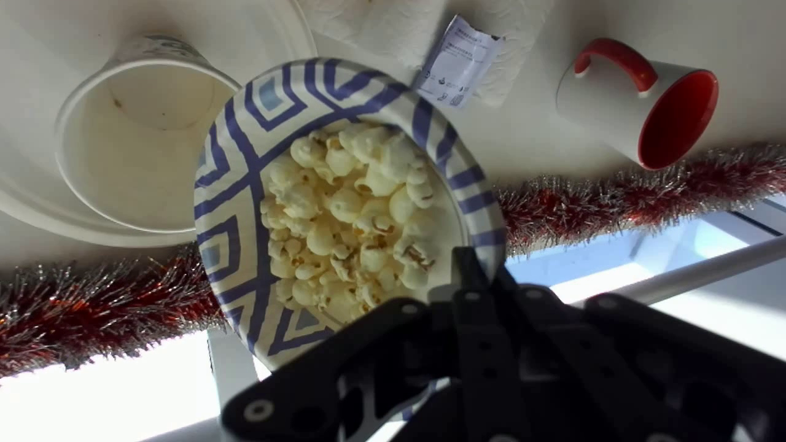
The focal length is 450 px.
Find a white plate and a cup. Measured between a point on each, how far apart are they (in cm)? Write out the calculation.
White plate: pixel (61, 35), depth ≈ 26.1 cm
Cup: pixel (642, 102), depth ≈ 36.7 cm
Difference in the image plane ≈ 39.4 cm
Depth difference = 36.7 − 26.1 = 10.6 cm
Total distance = √(difference in the image plane² + depth difference²) = √(39.4² + 10.6²) = 40.8 cm
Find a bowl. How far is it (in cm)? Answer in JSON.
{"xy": [317, 93], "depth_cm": 16.4}
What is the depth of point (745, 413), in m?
0.093
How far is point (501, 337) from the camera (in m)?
0.100
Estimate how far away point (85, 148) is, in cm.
21.0
